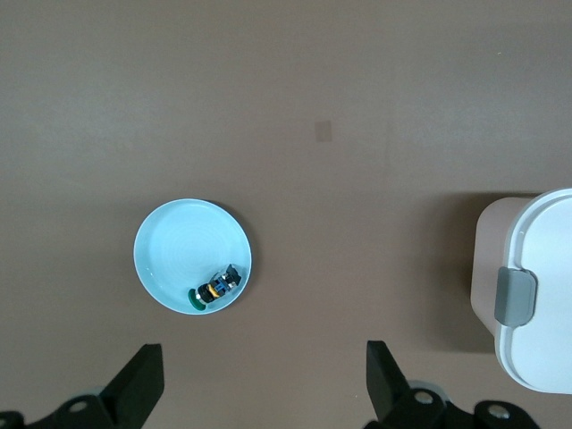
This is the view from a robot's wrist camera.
Q: The light blue plate at (189, 239) — how wide is it in reality? Roughly is fine. Spell it out.
A: Seven inches
